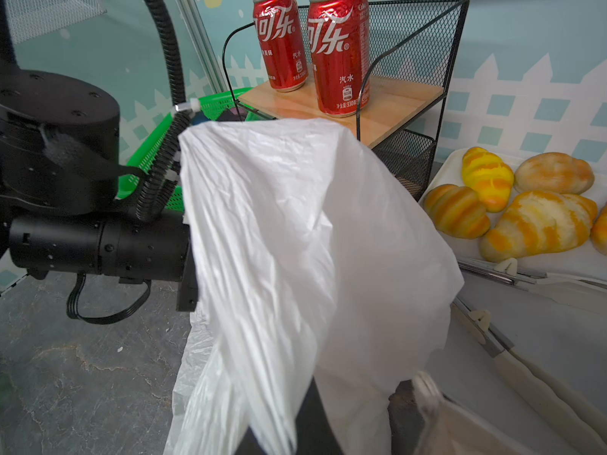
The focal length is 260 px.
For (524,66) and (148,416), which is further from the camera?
(524,66)

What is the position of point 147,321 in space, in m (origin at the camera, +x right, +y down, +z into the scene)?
(-0.244, 0.136, 0.388)

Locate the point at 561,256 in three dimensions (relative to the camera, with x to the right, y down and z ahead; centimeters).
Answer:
(31.2, 3.2, 32.8)

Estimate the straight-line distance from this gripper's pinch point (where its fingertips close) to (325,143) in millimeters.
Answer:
77

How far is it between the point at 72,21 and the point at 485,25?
0.65m

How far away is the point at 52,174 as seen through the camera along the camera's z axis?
127mm

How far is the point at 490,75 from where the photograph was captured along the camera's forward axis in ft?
1.28

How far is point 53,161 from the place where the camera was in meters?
0.12

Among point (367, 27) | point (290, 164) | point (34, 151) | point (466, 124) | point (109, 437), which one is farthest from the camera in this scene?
point (466, 124)

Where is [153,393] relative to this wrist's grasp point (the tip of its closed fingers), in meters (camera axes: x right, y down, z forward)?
(-0.185, 0.150, 0.225)

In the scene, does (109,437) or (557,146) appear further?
(557,146)

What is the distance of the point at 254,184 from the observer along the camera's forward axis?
8.1 cm

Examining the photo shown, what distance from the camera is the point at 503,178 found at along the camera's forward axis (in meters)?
0.38

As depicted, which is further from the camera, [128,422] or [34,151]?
[128,422]

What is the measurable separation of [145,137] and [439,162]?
2.371ft

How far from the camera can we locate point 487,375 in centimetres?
26.9

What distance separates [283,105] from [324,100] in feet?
0.30

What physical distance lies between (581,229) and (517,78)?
212 millimetres

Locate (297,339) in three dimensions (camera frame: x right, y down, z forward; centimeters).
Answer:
(-0.2, 3.0, 7.4)

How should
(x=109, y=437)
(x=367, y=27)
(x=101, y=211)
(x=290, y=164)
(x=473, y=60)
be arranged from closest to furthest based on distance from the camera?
1. (x=290, y=164)
2. (x=101, y=211)
3. (x=367, y=27)
4. (x=109, y=437)
5. (x=473, y=60)

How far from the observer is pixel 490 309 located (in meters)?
0.30

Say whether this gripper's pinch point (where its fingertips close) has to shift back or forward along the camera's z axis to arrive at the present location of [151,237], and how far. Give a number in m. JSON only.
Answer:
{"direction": "forward", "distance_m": 0.079}

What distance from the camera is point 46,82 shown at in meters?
0.13

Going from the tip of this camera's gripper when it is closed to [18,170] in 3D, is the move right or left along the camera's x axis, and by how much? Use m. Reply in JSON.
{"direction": "left", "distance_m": 0.141}

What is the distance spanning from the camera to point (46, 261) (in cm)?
15.9

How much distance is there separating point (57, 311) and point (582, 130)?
871 millimetres

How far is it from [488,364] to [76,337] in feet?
1.85
